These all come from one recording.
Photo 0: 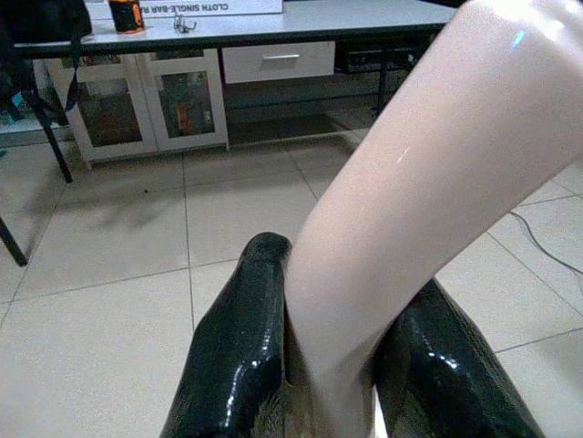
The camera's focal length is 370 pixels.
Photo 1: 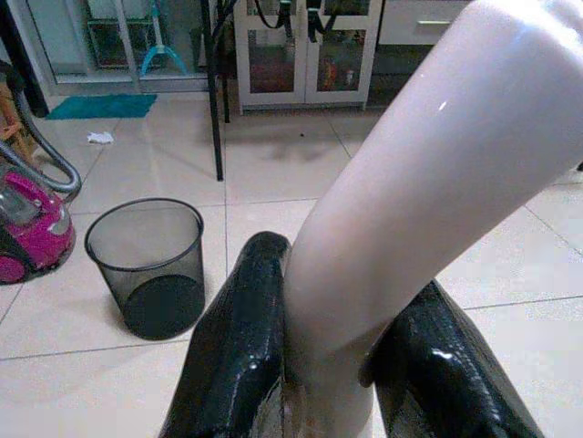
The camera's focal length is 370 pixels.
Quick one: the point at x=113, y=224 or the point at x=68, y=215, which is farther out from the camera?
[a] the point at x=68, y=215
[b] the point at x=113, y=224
[a]
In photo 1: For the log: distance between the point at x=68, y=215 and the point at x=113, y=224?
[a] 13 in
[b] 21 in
[a]
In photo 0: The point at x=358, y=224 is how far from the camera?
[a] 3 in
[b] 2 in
[b]
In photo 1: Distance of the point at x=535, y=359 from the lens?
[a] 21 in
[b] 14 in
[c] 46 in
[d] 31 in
[d]
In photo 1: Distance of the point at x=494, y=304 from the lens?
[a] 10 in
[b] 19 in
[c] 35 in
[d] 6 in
[c]
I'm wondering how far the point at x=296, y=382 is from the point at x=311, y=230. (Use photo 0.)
1 in
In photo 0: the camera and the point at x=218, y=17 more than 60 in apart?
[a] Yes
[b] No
[b]
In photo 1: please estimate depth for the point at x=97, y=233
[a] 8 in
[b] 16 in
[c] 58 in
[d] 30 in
[d]
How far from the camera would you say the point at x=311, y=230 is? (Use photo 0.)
3 in
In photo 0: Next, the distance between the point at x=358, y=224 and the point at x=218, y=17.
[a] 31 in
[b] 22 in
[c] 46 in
[c]
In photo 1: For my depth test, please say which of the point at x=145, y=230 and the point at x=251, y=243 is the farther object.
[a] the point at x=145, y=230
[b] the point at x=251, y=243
[a]
